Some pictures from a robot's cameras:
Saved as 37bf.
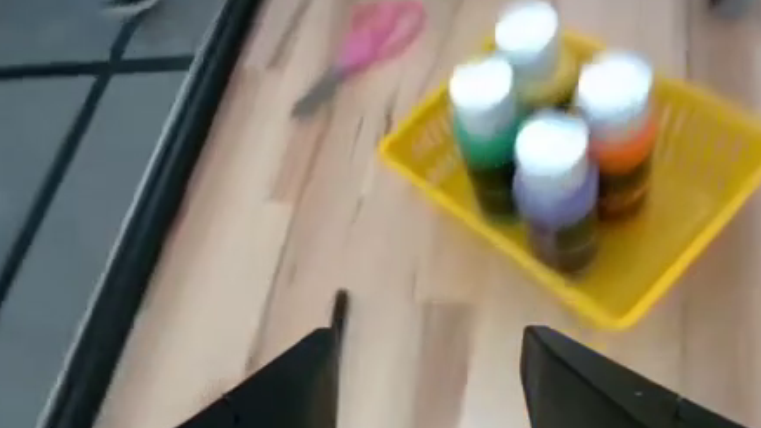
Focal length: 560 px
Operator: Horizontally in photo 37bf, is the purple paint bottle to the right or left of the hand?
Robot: right
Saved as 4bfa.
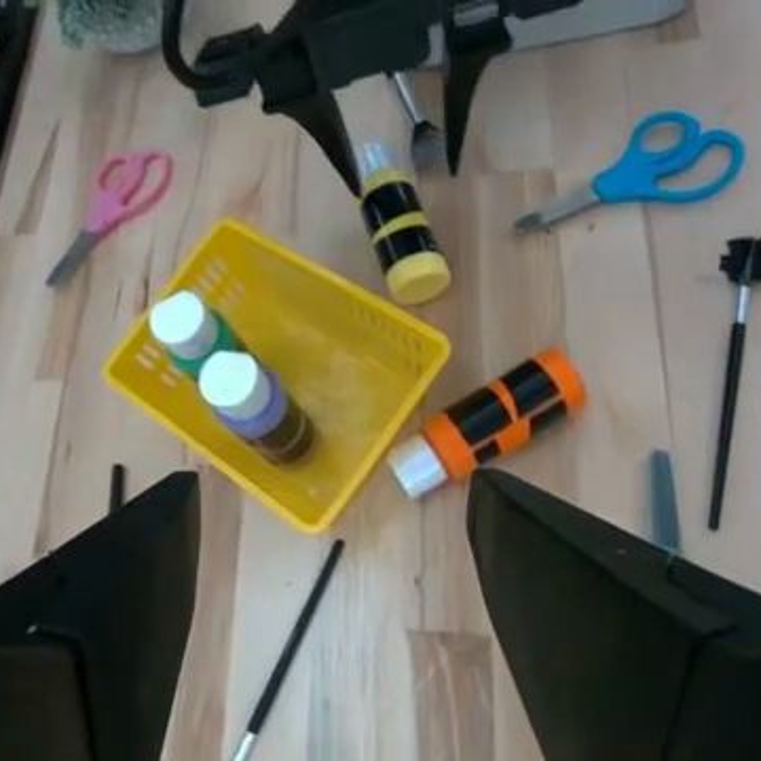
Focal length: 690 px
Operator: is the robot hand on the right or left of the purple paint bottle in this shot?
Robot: right
